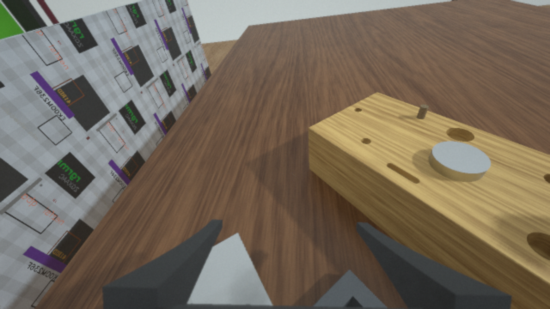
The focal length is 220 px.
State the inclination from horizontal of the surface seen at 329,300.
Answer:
0 degrees.
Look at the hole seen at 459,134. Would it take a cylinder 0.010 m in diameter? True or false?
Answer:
True.
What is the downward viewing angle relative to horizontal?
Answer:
41 degrees.
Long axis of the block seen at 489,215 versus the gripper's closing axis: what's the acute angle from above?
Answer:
56 degrees.
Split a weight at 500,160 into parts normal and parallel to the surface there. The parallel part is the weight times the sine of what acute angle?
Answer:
0 degrees.
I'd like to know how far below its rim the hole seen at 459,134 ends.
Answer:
0.009 m.
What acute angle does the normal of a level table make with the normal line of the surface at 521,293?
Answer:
90 degrees.
